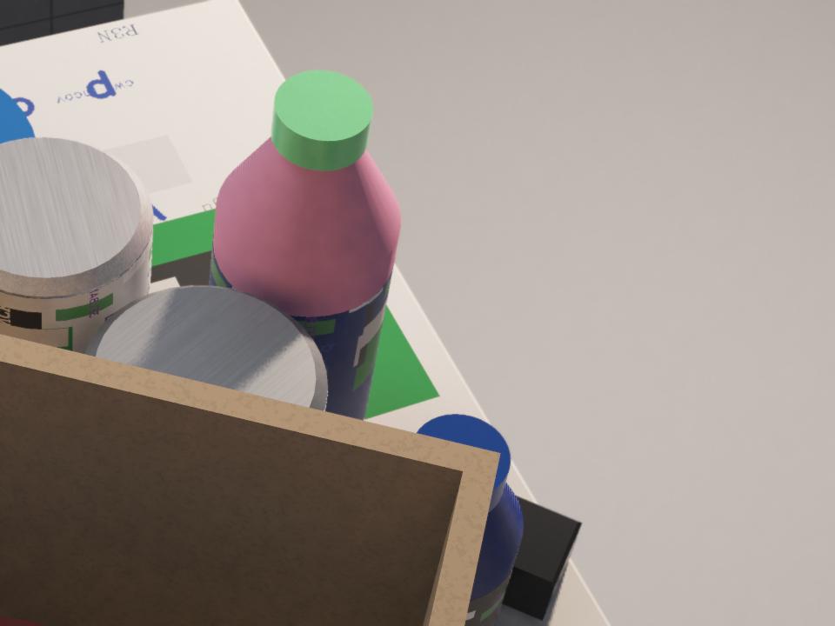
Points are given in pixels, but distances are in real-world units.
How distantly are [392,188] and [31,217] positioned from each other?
1.18 metres

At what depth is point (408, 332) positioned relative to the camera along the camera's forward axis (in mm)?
769

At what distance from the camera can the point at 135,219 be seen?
0.62 meters

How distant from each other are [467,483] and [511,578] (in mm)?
172

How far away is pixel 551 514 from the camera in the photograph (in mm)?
696

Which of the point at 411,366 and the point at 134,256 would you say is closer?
the point at 134,256

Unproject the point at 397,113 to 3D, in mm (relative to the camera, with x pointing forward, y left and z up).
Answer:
(1852, 18, 182)

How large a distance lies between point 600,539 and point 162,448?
1.07 meters

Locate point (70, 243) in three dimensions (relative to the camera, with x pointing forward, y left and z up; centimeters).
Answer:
(61.5, 10.5, 2.1)

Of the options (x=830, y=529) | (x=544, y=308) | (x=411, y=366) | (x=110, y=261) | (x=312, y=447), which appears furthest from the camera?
(x=544, y=308)

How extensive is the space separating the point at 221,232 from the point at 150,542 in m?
0.11

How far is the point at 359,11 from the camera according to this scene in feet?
6.34

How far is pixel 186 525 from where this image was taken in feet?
1.85

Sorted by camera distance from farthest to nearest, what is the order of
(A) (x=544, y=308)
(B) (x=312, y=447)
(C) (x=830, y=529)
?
(A) (x=544, y=308) → (C) (x=830, y=529) → (B) (x=312, y=447)

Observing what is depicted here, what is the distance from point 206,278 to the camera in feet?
2.54

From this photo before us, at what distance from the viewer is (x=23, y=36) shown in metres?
1.05

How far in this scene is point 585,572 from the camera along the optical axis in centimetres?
156.2

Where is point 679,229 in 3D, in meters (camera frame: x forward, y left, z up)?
(1.807, -0.233, 0.075)

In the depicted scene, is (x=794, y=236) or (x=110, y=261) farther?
(x=794, y=236)

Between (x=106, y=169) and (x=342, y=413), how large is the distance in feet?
0.40

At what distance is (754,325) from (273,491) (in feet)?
4.09

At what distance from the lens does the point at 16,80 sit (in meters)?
0.83

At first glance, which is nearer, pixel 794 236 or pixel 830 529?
pixel 830 529
